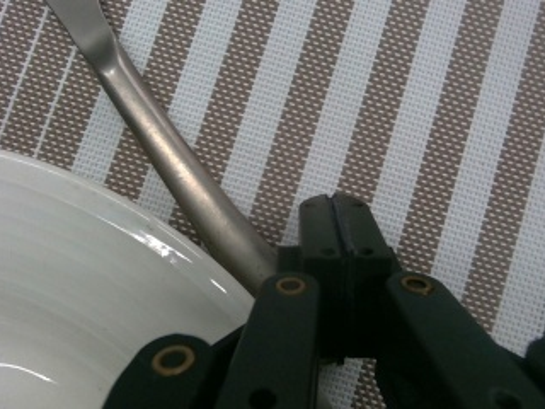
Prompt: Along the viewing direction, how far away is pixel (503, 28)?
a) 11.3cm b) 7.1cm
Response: a)

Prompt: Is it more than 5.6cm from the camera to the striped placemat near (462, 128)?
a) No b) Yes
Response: b)

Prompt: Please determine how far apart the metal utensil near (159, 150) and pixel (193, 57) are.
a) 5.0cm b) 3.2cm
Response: b)

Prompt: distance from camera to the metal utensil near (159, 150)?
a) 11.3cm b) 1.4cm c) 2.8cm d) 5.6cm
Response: a)

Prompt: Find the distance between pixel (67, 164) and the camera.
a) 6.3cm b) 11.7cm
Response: b)

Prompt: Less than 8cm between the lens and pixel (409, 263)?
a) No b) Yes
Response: a)

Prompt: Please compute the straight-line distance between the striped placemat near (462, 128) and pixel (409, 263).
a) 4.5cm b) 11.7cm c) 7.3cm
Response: a)

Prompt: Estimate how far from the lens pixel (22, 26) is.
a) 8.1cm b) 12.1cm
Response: b)

